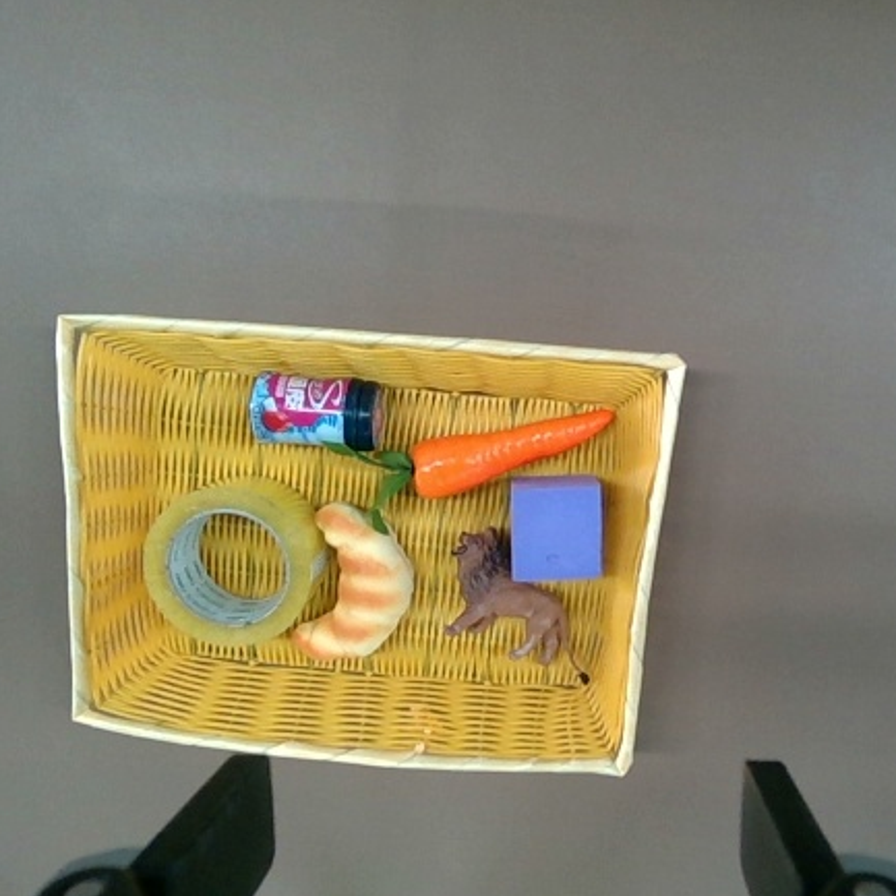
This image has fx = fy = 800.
If someone slid the toy carrot farther out on the gripper's same side, would it move right or left as seen by the camera? Answer in JSON.
Answer: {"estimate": "left"}
If grasping right here misses the toy carrot, was the gripper too far to the left or right in the camera view? Answer in JSON.
Answer: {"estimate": "right"}
